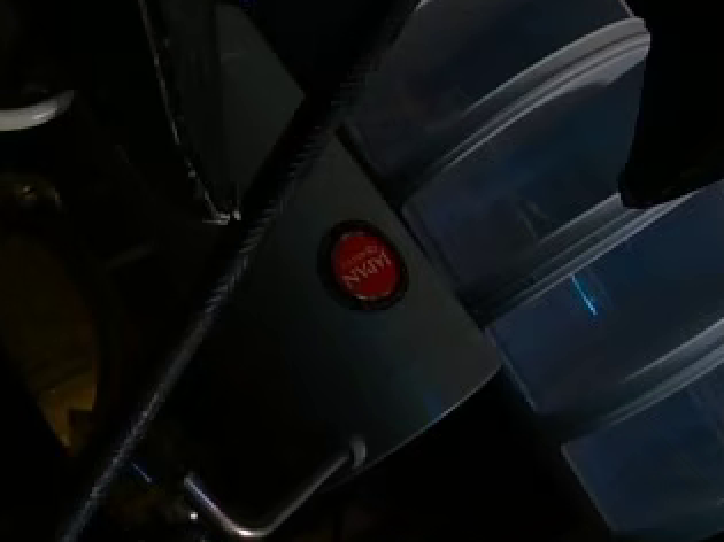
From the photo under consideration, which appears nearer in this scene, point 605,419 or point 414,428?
point 414,428

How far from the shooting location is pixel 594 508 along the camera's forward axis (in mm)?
633

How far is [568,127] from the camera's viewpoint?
630mm

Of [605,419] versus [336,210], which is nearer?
[336,210]

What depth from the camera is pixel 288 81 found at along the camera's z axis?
50.7cm

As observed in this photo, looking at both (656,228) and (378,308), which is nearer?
(378,308)

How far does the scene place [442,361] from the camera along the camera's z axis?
0.466 m

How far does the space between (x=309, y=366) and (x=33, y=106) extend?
0.198 m

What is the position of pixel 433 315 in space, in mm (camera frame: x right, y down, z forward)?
(37, 24, 476)

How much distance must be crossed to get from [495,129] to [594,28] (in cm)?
10.3

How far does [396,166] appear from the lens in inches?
25.44

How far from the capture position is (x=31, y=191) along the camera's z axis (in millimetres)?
549

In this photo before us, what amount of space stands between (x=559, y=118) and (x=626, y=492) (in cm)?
26.6

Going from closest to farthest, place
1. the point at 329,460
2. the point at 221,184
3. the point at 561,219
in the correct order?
the point at 221,184 → the point at 329,460 → the point at 561,219

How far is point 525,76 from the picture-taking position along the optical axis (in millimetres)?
589

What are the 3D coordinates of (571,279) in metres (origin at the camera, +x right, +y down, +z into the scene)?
(0.153, 0.007, 0.666)

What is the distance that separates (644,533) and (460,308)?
24.7cm

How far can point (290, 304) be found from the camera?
1.498 feet

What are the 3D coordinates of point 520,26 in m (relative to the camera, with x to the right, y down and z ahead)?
(0.108, -0.166, 0.630)

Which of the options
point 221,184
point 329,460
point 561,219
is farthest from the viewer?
point 561,219

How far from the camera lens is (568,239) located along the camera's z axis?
0.595m

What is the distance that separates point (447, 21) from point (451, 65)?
29mm

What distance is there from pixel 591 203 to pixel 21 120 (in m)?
0.356
